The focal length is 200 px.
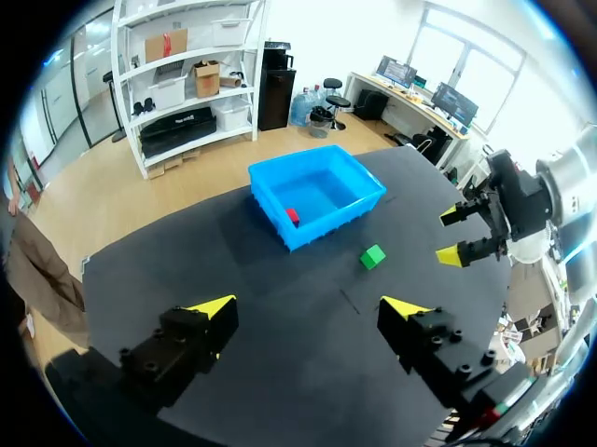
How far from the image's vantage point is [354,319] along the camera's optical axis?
0.28 metres

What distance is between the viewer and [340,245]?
14.21 inches

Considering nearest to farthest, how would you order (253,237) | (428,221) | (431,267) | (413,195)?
(253,237) → (431,267) → (428,221) → (413,195)

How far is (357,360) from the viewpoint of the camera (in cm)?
24.4

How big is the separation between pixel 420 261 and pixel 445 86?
2.74 m

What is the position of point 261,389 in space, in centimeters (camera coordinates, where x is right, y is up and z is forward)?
(-6.4, -22.6, 19.9)

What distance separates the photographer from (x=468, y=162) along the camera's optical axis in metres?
2.07

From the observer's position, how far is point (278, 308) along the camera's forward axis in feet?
0.90

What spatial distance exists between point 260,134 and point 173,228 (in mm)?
1819

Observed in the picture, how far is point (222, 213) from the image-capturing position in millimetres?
356

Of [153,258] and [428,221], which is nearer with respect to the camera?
[153,258]

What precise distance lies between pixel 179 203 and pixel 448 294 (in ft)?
5.06

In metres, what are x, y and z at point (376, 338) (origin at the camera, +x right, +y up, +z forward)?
(0.112, -0.180, 0.269)

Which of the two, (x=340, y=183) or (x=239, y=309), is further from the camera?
(x=340, y=183)

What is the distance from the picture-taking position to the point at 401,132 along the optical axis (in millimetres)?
2506

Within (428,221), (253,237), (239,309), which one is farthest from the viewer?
(428,221)

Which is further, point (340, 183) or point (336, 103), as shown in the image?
point (336, 103)

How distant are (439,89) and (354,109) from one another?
1.35 metres

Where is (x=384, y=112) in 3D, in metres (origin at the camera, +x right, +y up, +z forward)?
(1.227, 1.839, 2.553)

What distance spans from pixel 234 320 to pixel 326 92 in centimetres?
254.2

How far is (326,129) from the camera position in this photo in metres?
1.92

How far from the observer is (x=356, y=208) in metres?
0.35

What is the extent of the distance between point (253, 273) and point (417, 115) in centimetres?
300.4
